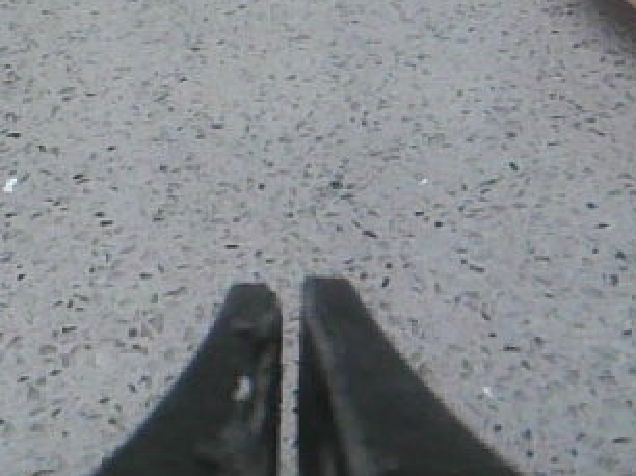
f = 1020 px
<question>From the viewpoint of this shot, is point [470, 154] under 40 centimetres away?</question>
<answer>Yes</answer>
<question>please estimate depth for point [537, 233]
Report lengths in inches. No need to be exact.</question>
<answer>8 inches</answer>
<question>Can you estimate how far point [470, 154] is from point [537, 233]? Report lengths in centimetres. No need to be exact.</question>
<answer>3 centimetres</answer>
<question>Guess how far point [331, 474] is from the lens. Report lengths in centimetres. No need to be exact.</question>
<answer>8 centimetres</answer>
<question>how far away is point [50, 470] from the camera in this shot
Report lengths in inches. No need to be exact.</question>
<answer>6 inches</answer>
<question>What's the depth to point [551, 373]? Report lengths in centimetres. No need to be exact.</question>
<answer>18 centimetres</answer>
